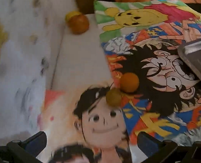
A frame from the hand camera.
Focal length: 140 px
Now determine: the small round orange fruit @ [129, 82] or the brownish-orange fruit @ [79, 23], which is farther from the camera? -> The brownish-orange fruit
I want the one farther from the camera, pixel [28, 71] or pixel [181, 57]. -> Pixel [181, 57]
Does the camera see pixel [50, 86] at a greater distance than pixel [4, 139]? -> Yes
At what distance from the camera does pixel [42, 54] appear in inches? Round it. Spell it out. -> Nine inches
Pixel [138, 81] closer than pixel [59, 16]? -> Yes
